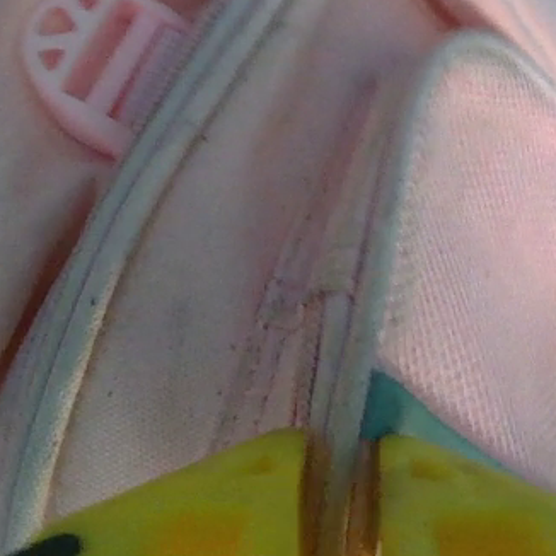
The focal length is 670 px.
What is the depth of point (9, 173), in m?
0.15
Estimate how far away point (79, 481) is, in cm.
13.5
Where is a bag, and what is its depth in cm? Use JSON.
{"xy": [237, 21], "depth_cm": 15.4}
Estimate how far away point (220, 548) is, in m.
0.07
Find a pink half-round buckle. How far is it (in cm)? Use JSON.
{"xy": [101, 43], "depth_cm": 15.6}
